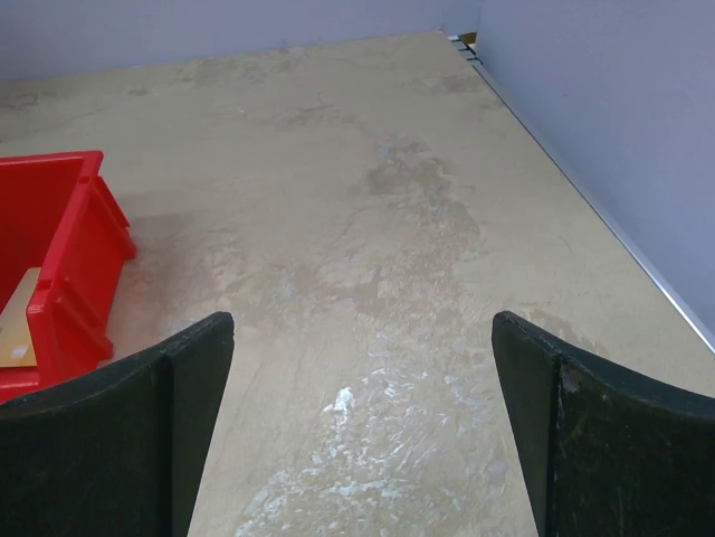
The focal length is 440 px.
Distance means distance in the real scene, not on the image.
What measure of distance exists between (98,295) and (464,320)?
251 mm

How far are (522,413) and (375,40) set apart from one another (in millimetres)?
573

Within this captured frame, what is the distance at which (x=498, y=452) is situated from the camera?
25.3cm

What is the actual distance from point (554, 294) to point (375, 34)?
45.7 centimetres

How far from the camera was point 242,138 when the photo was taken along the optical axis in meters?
0.440

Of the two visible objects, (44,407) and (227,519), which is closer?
(44,407)

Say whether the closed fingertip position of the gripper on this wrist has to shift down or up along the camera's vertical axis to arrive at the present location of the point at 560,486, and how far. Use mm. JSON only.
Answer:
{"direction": "down", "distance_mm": 33}

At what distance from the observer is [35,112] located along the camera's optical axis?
1.528 feet

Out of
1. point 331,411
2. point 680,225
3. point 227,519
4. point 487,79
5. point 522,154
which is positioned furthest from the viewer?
point 487,79

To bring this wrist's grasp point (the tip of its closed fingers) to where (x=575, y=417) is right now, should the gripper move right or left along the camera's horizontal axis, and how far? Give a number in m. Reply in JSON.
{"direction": "right", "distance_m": 0.045}

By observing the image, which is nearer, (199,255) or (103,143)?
(199,255)

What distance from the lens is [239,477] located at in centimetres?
24.3

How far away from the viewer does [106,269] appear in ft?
1.014

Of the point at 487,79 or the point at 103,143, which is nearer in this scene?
the point at 103,143

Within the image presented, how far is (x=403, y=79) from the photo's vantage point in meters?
0.514

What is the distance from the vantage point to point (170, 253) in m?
0.345

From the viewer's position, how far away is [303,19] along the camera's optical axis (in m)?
0.566

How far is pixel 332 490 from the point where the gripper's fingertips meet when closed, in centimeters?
13.8

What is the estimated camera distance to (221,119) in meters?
0.461

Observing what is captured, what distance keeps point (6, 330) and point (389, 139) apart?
350 millimetres

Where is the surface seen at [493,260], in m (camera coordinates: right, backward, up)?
(0.100, -0.343, 0.011)

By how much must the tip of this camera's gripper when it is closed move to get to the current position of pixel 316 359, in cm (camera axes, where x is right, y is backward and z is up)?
(-3.1, -13.9, -4.0)

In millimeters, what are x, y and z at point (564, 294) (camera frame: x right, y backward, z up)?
(148, -323, -15)

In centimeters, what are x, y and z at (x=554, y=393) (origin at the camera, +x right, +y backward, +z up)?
(4.4, -10.1, -2.8)

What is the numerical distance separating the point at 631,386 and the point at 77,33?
66.3cm

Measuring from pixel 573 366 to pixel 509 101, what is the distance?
18.22 inches

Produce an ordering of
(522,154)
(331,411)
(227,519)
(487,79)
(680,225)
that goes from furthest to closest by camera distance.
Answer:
(487,79) > (522,154) > (680,225) > (331,411) > (227,519)
